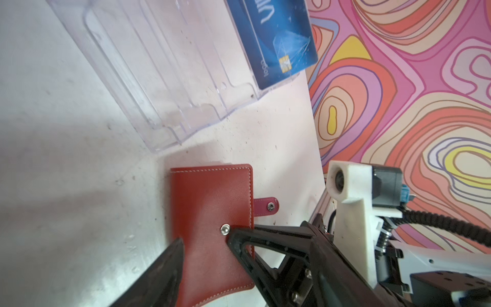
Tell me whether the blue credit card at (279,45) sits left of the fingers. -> No
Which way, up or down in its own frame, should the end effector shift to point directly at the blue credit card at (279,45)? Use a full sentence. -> In the end effector's frame, the vertical direction toward the blue credit card at (279,45) is up.
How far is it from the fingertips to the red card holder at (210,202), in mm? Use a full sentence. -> From the fingertips, the distance to the red card holder at (210,202) comes to 58 millimetres.
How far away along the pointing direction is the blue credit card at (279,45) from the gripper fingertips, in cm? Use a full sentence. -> Ignoring sideways offset, the blue credit card at (279,45) is ahead of the fingertips along the tool axis by 10 centimetres.
